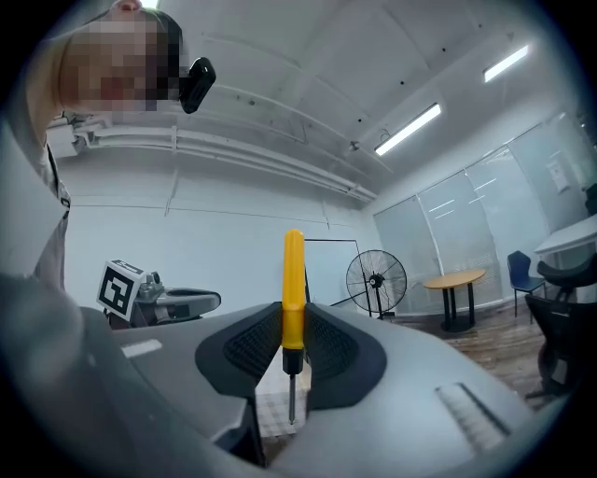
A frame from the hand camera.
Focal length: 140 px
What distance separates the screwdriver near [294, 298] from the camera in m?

0.11 m.

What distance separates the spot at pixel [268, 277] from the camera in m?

1.67 m.

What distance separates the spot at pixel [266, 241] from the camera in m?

1.82 m.

